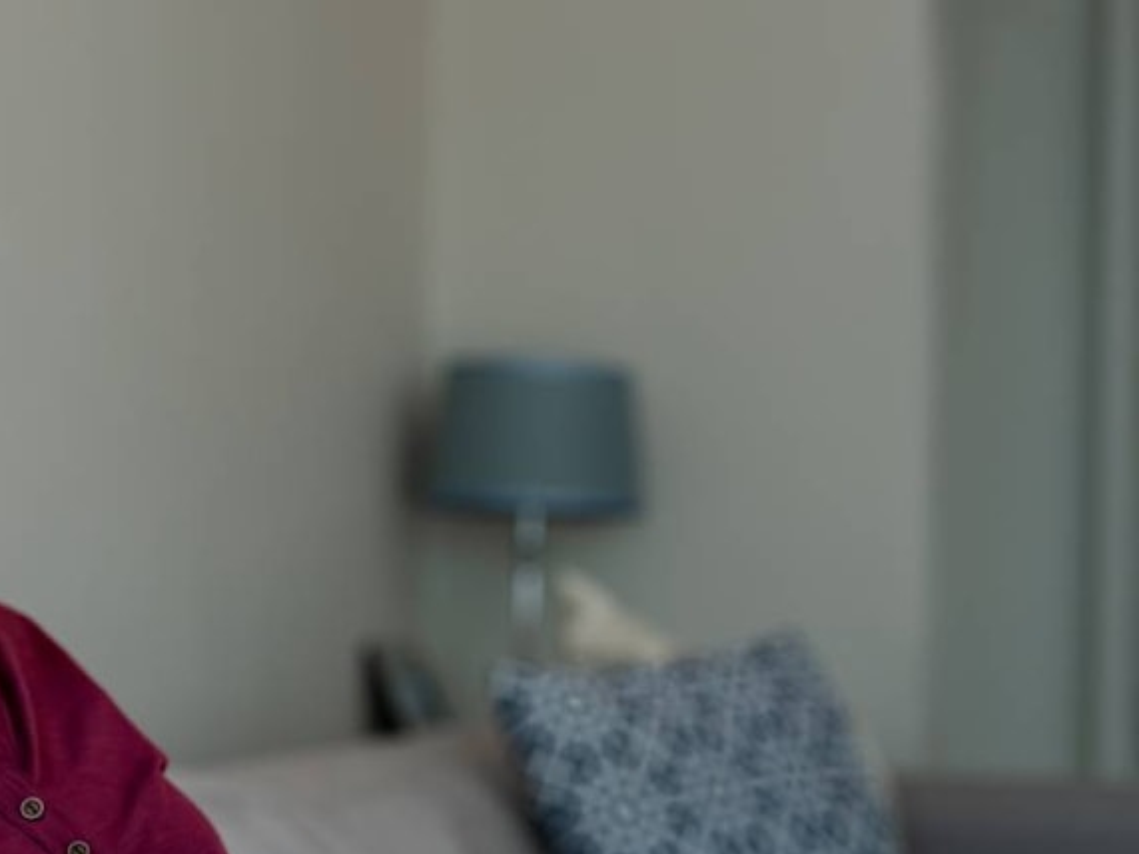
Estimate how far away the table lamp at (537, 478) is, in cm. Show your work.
Opposite edges: (531, 356), (531, 660)
Actual size ≈ 33.1 cm
Apparent size = 660 - 356 = 304 px
Focal length ≈ 4550 px
Depth = focal length * actual size / apparent size = 4550 * 33.1 / 304 = 495.4 cm
